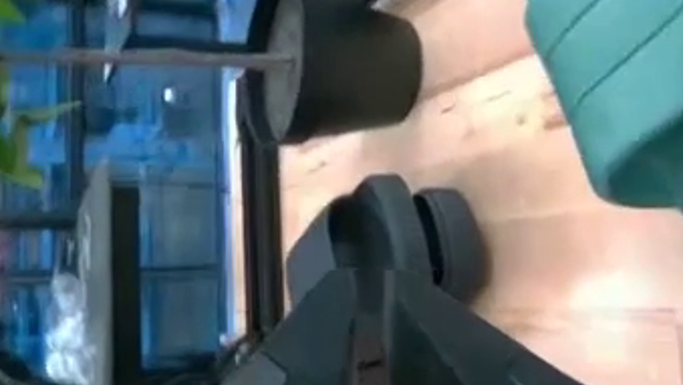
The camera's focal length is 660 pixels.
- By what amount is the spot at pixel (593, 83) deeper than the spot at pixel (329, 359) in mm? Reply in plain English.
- That's about 137 millimetres.
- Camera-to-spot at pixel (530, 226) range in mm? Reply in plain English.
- Roughly 374 millimetres from the viewpoint.
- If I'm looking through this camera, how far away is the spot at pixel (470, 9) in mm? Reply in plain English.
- It's 426 millimetres away.
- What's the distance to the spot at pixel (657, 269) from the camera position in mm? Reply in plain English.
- Looks like 299 millimetres.
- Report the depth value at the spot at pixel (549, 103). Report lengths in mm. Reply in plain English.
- Roughly 361 millimetres from the viewpoint.
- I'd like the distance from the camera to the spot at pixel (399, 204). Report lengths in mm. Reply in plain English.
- The camera is 370 millimetres from the spot at pixel (399, 204).
